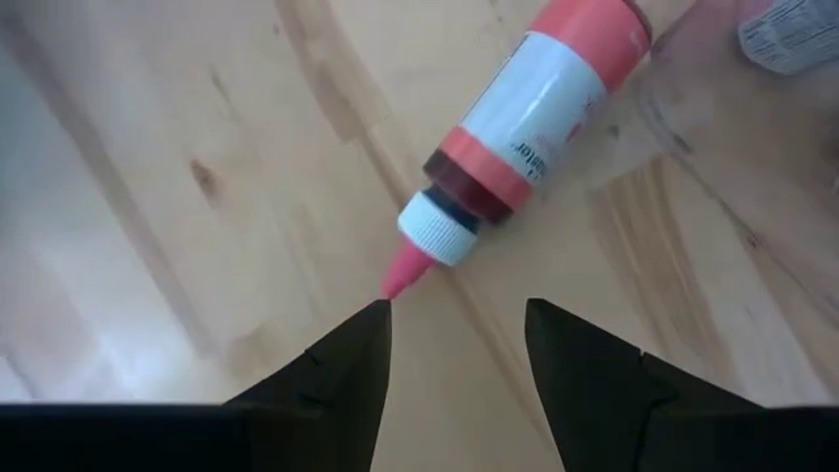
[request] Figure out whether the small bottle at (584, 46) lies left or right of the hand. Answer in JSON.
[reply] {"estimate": "right"}
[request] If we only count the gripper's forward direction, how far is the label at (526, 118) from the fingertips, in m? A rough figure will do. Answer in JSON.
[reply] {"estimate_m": 0.02}
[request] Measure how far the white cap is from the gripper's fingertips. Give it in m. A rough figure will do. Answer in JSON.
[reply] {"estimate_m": 0.02}
